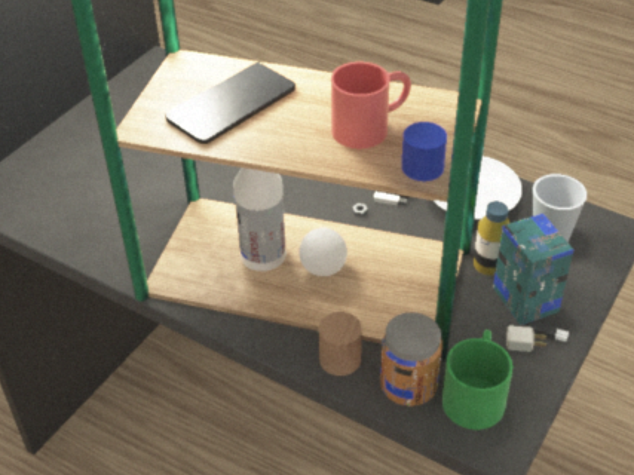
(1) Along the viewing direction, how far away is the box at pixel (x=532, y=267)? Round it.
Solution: Around 1.2 metres.
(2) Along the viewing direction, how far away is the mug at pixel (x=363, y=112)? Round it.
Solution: Around 1.1 metres.
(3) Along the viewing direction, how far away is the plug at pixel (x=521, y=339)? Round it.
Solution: Around 1.2 metres.
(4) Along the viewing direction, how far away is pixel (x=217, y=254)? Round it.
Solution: Around 1.4 metres.
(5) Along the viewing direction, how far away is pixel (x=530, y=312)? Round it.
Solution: Around 1.3 metres.
